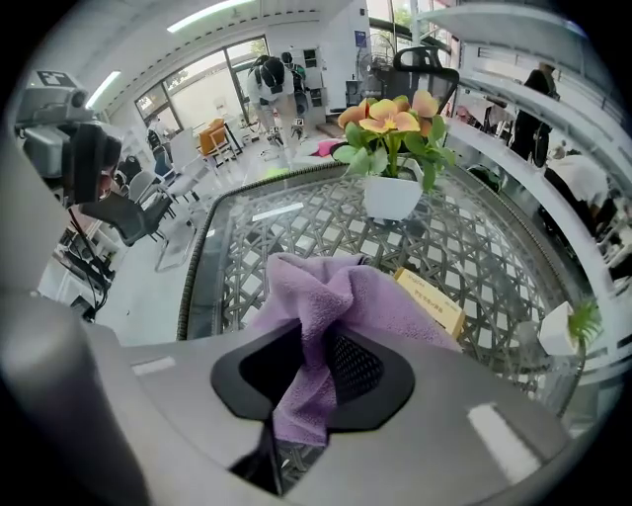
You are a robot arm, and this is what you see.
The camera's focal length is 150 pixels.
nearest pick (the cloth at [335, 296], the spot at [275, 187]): the cloth at [335, 296]
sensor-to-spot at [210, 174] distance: 2.177 metres
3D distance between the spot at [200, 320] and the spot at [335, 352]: 0.173 metres
